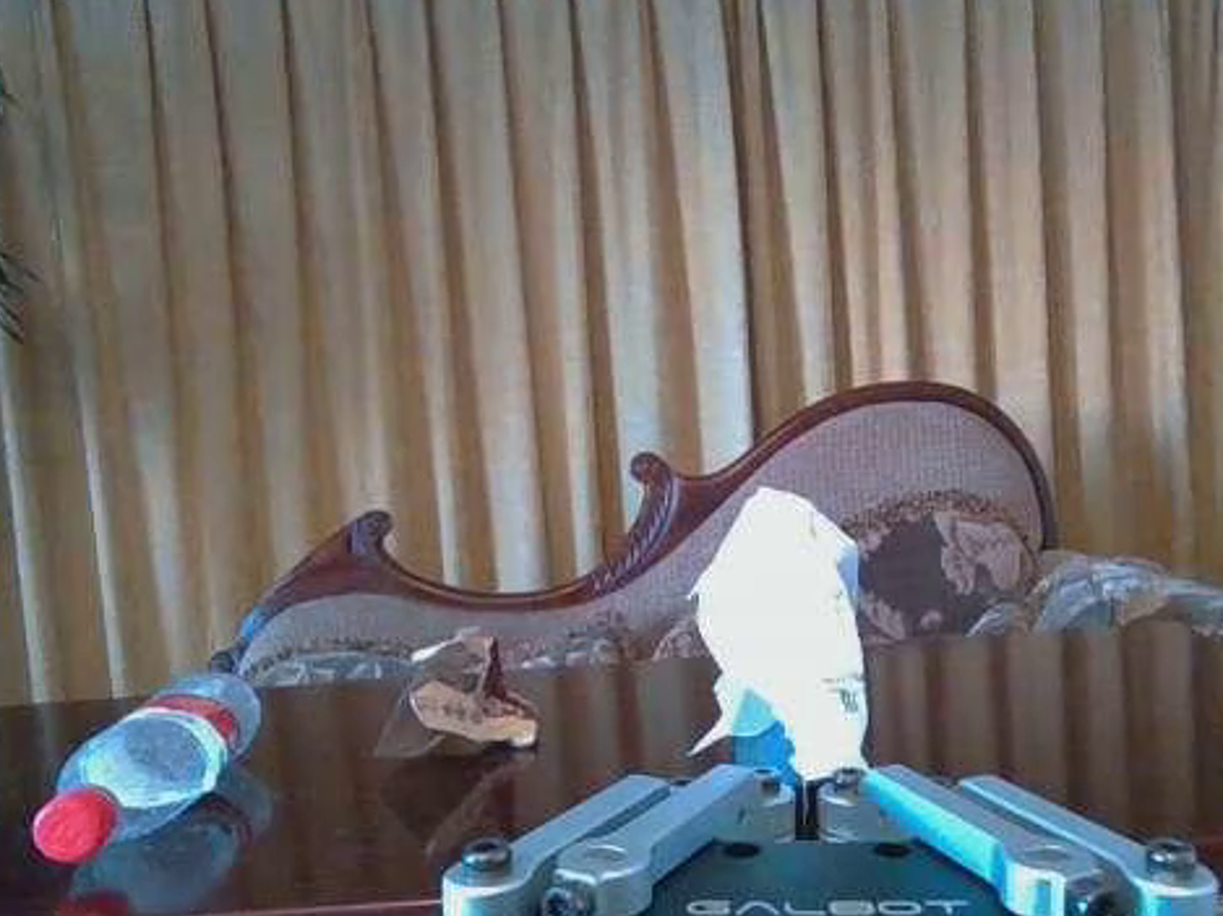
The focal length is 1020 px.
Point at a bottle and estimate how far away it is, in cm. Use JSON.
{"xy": [136, 773], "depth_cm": 53.6}
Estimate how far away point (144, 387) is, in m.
2.541
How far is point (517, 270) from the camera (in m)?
2.552
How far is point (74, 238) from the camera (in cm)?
250.3
